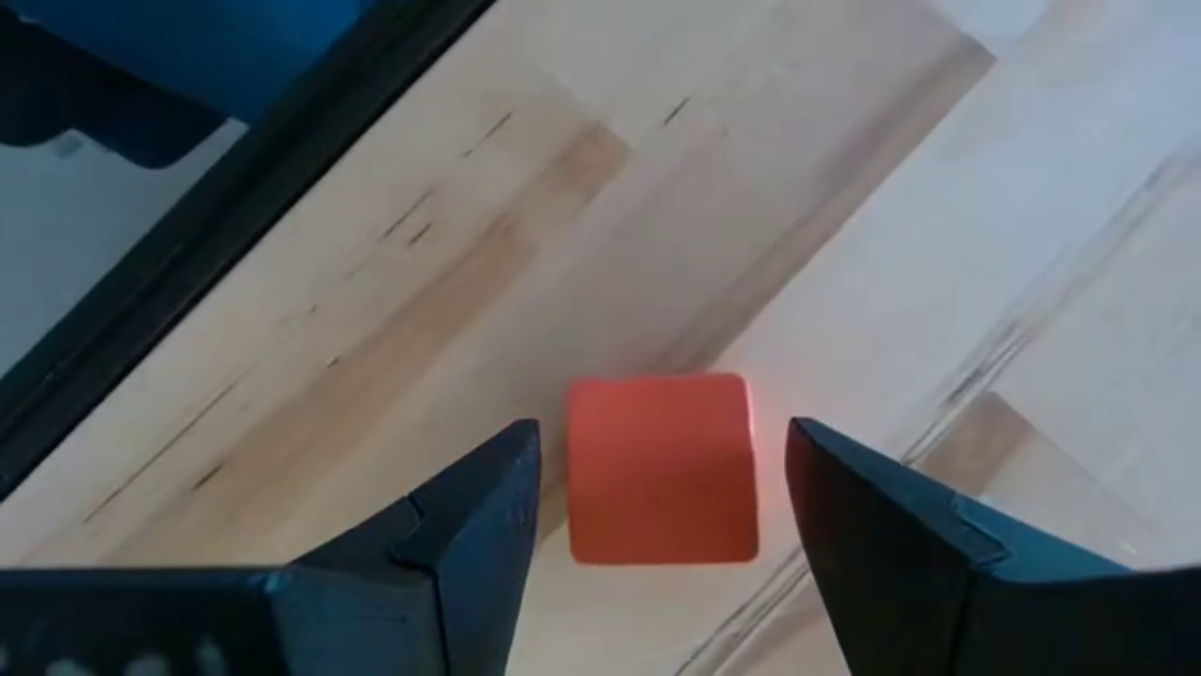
What's the minimum gripper opening that fits around the red cube near 661,466?

31 millimetres.

Guess how far the red cube near 661,466 is from the lens.

99 millimetres.

